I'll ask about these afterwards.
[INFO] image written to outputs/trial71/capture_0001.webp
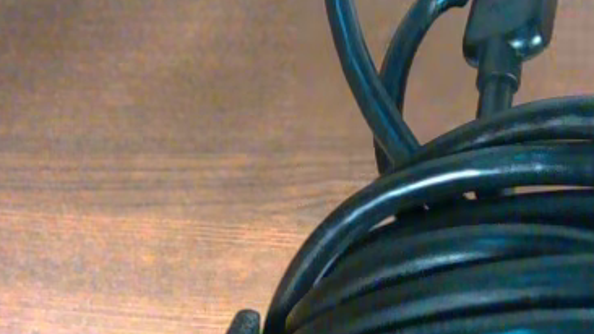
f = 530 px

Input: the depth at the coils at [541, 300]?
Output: 5.3 centimeters
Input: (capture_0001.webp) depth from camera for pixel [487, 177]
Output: 6.8 centimeters
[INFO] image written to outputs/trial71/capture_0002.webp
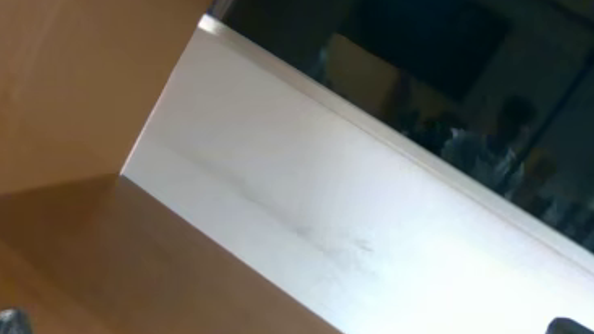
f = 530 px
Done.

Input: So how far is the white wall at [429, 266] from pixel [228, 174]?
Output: 43.1 centimeters
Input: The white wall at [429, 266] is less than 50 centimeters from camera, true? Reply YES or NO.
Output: NO
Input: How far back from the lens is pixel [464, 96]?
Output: 103.2 centimeters
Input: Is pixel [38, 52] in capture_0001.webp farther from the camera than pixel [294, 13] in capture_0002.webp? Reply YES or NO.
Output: NO
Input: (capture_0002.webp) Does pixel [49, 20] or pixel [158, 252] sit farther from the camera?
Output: pixel [158, 252]
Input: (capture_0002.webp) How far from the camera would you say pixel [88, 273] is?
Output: 75.8 centimeters
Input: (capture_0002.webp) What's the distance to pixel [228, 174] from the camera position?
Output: 107.1 centimeters
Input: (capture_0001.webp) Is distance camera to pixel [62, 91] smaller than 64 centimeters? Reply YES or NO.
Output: YES
